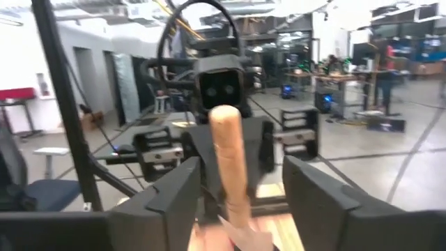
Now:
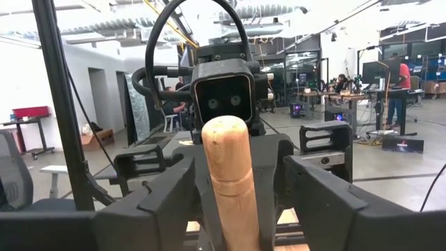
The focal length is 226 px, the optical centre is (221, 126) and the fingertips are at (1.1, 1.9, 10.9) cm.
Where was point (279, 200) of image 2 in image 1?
[262, 165]
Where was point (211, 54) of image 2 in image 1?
[208, 48]
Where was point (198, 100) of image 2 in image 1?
[201, 90]
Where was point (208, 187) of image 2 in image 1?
[210, 156]
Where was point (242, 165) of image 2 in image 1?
[237, 138]
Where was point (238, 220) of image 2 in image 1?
[233, 174]
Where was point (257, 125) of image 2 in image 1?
[246, 110]
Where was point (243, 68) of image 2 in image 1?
[235, 64]
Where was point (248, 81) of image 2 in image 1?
[239, 75]
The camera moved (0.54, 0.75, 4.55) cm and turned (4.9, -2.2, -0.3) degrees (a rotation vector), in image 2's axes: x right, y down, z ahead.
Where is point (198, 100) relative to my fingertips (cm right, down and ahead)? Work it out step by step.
Same point in image 1: (201, 90)
Lens distortion: small, but the shift is too small to rely on once the turn is undone
Depth by eye ≈ 18.2 cm
Right of the camera = (x - centre x) × depth / focal length = (198 - 221) × 18.2 / 226 = -1.9 cm
Down from the camera = (y - centre y) × depth / focal length = (100 - 126) × 18.2 / 226 = -2.1 cm
From the fingertips = (right, down, depth) - fingertips = (-1.9, -2.1, 18.2) - (1.1, 1.9, 10.9) = (-3.0, -4.0, 7.3) cm
Would the fingertips close on that exact spot? no
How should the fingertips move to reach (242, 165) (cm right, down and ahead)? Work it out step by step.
Same point in image 1: (237, 138)
Lens distortion: small
Without the rotation = (237, 138) rotated by (-4.9, 2.2, 0.3) degrees = (246, 158)
Disparity in y = 158 - 165 = -7 px, too small to triangulate
Depth by eye ≈ 8.0 cm
Right of the camera = (x - centre x) × depth / focal length = (242 - 221) × 8.0 / 226 = 0.7 cm
Down from the camera = (y - centre y) × depth / focal length = (165 - 126) × 8.0 / 226 = 1.4 cm
From the fingertips = (right, down, depth) - fingertips = (0.7, 1.4, 8.0) - (1.1, 1.9, 10.9) = (-0.4, -0.5, -2.9) cm
Would the fingertips close on that exact spot? maybe
